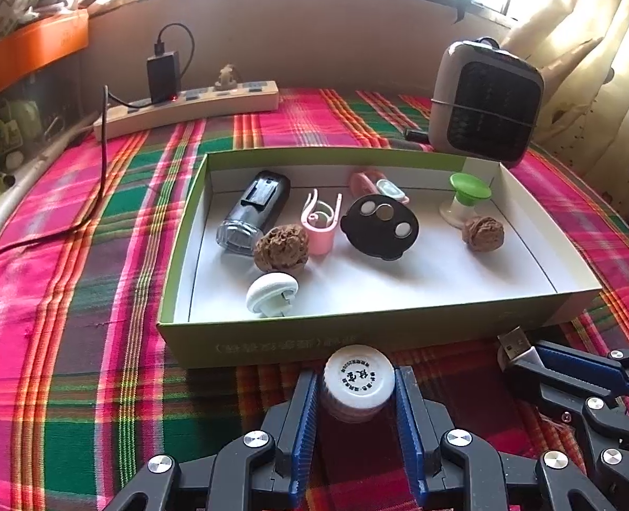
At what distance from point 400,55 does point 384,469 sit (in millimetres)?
612

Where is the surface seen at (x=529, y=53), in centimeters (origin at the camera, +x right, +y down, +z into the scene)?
(38.2, -40.4, 42.3)

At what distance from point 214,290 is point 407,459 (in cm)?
12.9

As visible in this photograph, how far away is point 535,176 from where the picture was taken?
1.075ft

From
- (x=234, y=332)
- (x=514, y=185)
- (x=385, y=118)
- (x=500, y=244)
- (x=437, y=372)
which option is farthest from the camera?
(x=385, y=118)

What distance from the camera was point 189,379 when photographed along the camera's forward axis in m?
0.134

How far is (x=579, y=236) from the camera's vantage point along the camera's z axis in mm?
241

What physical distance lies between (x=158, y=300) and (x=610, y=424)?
0.214 m

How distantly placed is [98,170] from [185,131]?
0.111 m

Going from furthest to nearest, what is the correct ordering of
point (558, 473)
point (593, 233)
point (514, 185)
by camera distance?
point (593, 233) > point (514, 185) > point (558, 473)

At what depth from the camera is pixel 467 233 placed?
19.9 centimetres

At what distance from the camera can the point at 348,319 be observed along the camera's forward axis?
0.395 feet

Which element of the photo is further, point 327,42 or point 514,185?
point 327,42

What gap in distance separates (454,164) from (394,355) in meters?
0.172

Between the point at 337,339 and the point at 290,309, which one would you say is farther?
the point at 290,309

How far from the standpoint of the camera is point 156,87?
1.130 ft

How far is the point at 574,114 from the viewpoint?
44.9 centimetres

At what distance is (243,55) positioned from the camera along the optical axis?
0.478 metres

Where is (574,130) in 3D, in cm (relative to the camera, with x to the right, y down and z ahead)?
(59.3, -32.3, 53.9)

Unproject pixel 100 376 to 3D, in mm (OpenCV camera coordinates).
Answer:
(-111, 56, 129)

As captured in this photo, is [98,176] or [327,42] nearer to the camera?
[98,176]

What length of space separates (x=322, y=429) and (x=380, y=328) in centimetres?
4.9

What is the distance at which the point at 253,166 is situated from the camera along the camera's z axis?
0.739ft
